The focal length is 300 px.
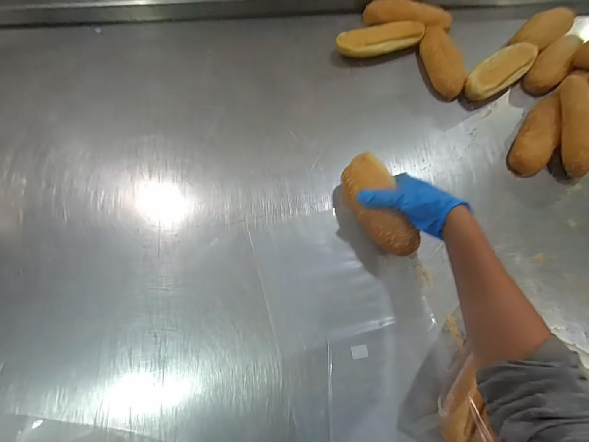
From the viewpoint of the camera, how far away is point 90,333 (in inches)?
17.08

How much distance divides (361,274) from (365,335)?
88 millimetres

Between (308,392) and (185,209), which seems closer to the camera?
(308,392)

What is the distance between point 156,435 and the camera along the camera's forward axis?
1.286 ft

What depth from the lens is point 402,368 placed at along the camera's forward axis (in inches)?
16.45

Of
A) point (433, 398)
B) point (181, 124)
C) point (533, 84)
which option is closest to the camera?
point (433, 398)

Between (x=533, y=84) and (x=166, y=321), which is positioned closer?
(x=166, y=321)

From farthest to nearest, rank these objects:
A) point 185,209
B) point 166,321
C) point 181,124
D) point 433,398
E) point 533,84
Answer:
point 533,84 > point 181,124 > point 185,209 > point 166,321 > point 433,398

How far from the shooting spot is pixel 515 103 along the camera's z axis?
59.6 centimetres

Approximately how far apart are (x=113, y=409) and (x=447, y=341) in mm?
462

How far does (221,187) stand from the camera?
0.518 metres

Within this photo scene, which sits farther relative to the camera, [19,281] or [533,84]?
[533,84]

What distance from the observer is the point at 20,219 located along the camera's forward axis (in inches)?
19.28

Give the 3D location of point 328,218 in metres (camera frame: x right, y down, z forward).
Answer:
(0.055, -0.004, 0.501)

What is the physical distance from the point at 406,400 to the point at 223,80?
0.628 meters

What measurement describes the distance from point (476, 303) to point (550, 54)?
0.617 metres

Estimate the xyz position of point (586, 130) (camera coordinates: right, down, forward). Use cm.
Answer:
(48.2, -14.9, 50.3)

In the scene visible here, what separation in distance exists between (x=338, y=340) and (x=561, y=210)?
428 millimetres

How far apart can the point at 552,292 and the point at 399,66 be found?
0.475 m

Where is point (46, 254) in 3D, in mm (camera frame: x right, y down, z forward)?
(-384, 52, 472)

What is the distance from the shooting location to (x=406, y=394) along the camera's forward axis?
0.406 metres

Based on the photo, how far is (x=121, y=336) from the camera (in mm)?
435

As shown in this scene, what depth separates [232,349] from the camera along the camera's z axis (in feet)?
1.420
